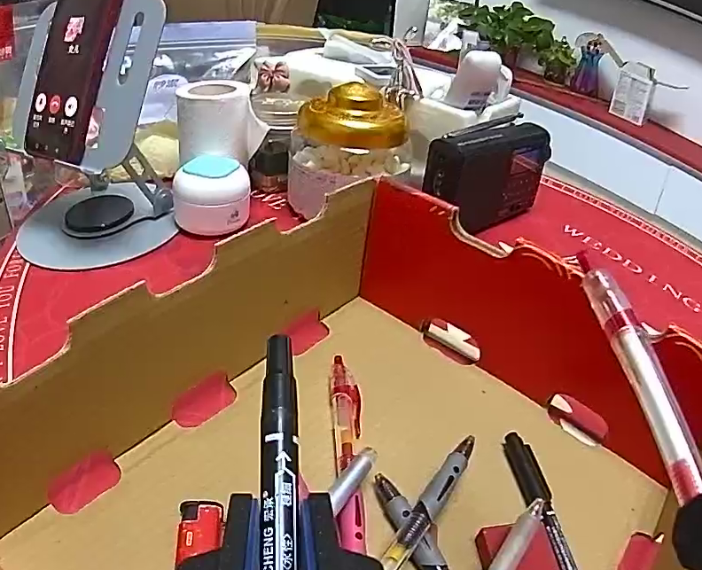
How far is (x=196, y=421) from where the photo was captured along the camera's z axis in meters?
0.27

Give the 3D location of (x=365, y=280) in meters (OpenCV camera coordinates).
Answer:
(0.010, -0.003, 0.362)

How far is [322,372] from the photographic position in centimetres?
30.9

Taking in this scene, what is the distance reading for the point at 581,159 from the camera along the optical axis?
1.68m

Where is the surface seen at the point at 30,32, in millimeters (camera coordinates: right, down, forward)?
(-304, -270, 437)

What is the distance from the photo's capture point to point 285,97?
505mm

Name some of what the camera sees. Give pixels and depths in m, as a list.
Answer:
- black marker (276, 443): 0.127 m
- paper roll (212, 112): 0.420 m
- grey stand (120, 102): 0.336 m
- open cardboard box (147, 321): 0.226 m

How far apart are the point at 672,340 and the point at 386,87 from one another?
0.33m

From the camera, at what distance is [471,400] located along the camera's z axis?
1.001ft

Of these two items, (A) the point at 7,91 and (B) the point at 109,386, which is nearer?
(B) the point at 109,386

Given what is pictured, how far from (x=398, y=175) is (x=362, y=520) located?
288 mm

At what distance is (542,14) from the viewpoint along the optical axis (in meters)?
1.81

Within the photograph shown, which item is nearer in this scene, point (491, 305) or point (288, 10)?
point (491, 305)

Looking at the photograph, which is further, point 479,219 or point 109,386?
point 479,219

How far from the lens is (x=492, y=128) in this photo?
1.494ft

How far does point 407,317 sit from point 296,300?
0.259ft

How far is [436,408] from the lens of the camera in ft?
0.97

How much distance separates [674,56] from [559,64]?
0.43 metres
